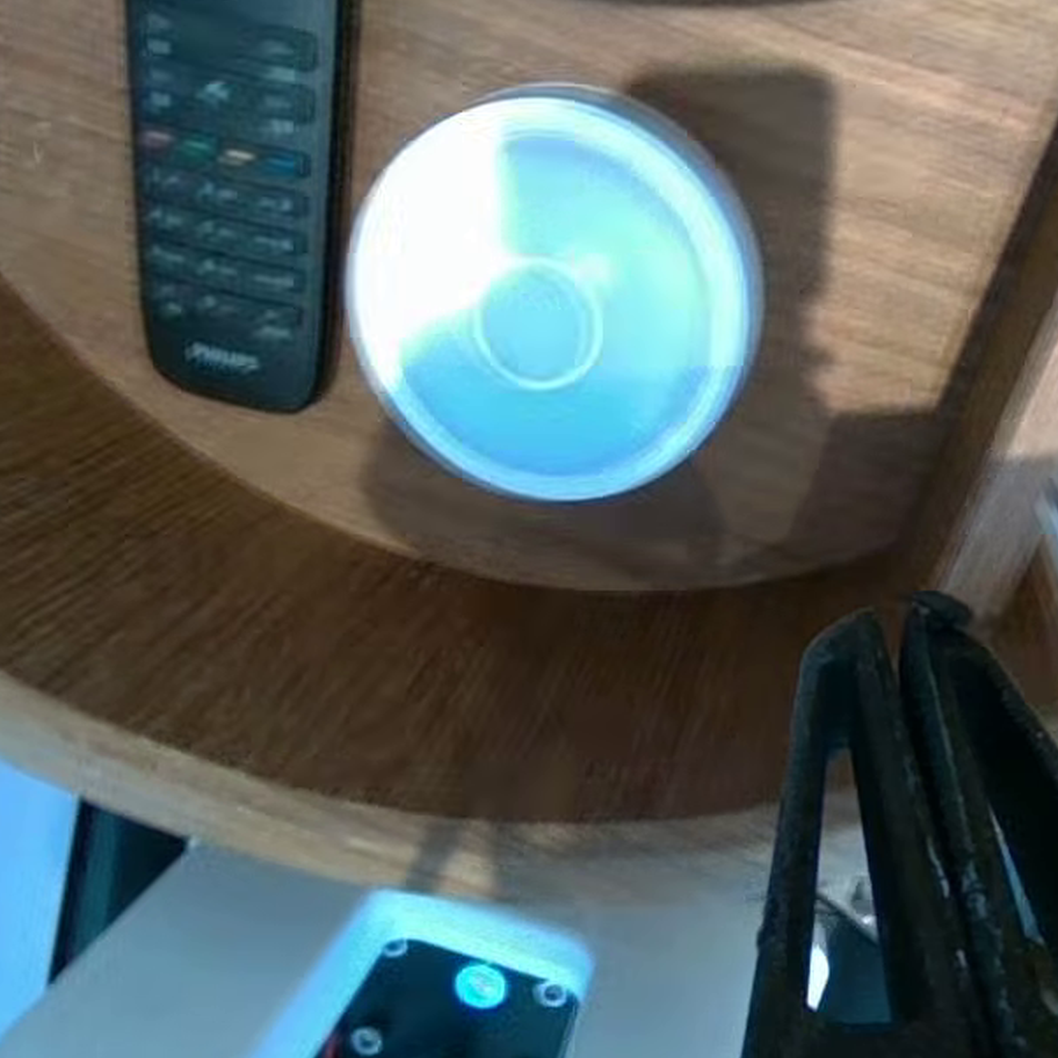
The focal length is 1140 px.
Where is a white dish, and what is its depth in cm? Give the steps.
Position in the image: (557, 296)
Endpoints: (405, 144), (703, 442)
Apparent span = √((703 - 405)² + (442 - 144)²) = 421 px
Actual span ≈ 8.1 cm
Depth = focal length · actual span / apparent span = 1140 · 8.1 / 421 = 21.9 cm
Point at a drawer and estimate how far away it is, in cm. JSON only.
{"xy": [90, 677], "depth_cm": 23.4}
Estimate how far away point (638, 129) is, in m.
0.21
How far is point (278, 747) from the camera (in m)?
0.24
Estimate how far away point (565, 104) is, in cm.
21.0
